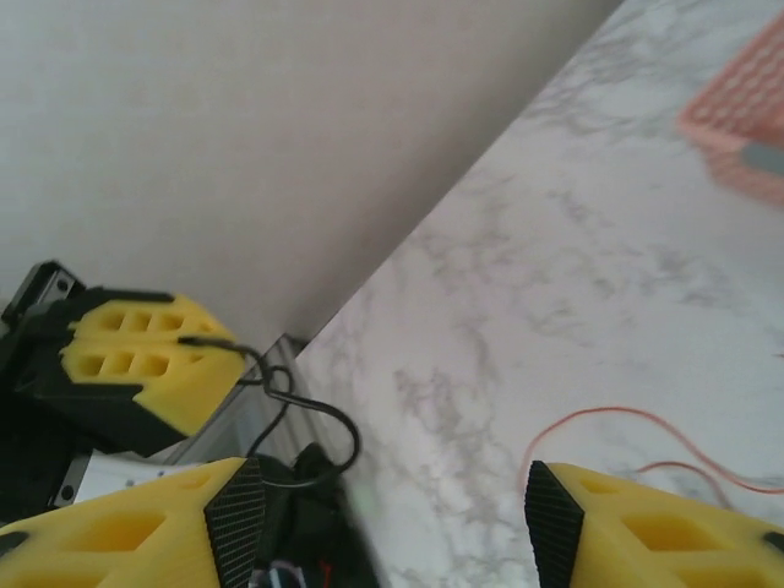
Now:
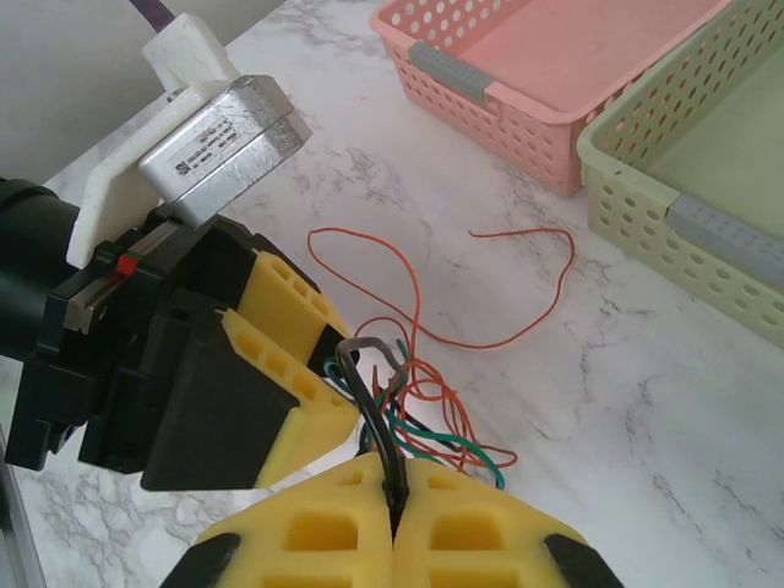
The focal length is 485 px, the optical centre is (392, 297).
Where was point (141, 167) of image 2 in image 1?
moved
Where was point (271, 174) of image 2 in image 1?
[567, 279]
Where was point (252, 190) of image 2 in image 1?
[549, 296]
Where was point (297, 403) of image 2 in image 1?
moved
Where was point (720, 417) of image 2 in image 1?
out of view
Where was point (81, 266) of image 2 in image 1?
moved
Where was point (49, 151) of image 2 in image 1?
[351, 265]
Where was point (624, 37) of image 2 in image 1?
out of view
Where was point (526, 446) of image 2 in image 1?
out of view
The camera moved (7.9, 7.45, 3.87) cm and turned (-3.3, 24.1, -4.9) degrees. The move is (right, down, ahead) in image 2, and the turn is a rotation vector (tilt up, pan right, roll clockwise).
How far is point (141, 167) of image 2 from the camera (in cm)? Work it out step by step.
Match in image 1: it moved, so can't triangulate
Estimated depth ≈ 13.4 cm
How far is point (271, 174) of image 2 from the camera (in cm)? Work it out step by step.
Match in image 1: (567, 279)
Lens distortion: small
Corrected for the turn = (567, 279) rotated by (3.3, -24.1, 4.9) degrees = (358, 258)
Shift in x = 358 − 271 = 87 px
Pixels from centre = 358 − 392 = -34 px
Depth = (focal length × move right − pixels from centre × move ahead) ÷ shift = (485 × 7.9 − (-34) × 3.87) ÷ 87 = (3831.5 − (-131.58)) ÷ 87 = 3963.08 ÷ 87 = 45.6 cm
